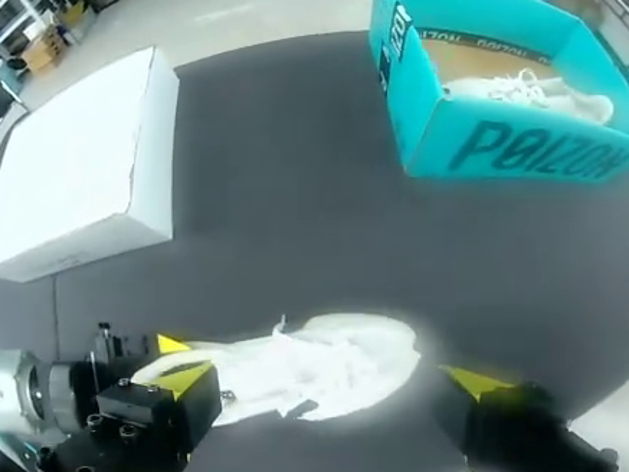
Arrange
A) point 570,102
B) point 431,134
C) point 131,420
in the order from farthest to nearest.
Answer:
point 570,102 > point 431,134 > point 131,420

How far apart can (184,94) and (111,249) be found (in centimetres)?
27.0

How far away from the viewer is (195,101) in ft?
1.396

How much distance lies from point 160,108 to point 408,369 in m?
0.449

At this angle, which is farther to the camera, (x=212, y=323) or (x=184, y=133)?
(x=184, y=133)

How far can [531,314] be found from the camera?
314mm

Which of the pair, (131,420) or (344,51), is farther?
(344,51)

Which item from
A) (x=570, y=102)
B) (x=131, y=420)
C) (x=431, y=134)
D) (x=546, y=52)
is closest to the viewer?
(x=131, y=420)

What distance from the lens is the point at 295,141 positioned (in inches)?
15.42

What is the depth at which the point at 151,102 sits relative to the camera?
33.8 cm

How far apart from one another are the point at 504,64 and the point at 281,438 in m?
0.697

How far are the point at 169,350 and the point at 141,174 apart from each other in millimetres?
198

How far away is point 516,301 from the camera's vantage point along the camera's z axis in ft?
1.051

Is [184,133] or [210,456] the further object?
[184,133]

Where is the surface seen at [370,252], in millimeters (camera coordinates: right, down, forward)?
(65, 19, 348)

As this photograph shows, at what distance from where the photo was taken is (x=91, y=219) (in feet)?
0.884

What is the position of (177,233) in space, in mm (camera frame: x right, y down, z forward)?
(-178, -5, 367)

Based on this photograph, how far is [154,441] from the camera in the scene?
0.193 feet

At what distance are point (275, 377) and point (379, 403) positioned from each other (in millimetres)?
145

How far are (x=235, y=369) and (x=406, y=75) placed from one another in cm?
33.6

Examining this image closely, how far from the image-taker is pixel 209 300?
0.343m

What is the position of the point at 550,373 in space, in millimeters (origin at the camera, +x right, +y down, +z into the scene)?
(321, 183, 290)

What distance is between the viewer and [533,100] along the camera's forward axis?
0.298 metres
